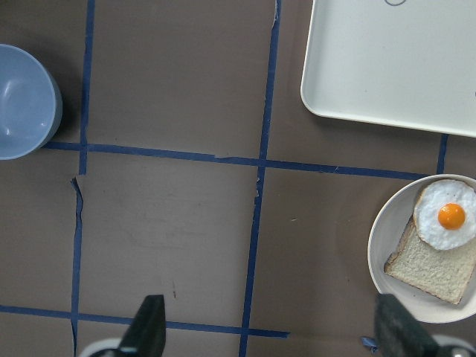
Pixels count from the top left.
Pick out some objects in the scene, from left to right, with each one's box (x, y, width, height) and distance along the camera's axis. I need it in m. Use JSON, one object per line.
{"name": "blue bowl", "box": [0, 44, 62, 116], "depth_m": 0.450}
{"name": "white tray", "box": [301, 0, 175, 137], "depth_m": 0.451}
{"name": "white plate", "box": [367, 174, 109, 149], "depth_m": 0.468}
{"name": "bread slice", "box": [384, 218, 92, 86], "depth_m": 0.459}
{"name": "fried egg", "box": [414, 179, 62, 71], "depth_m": 0.437}

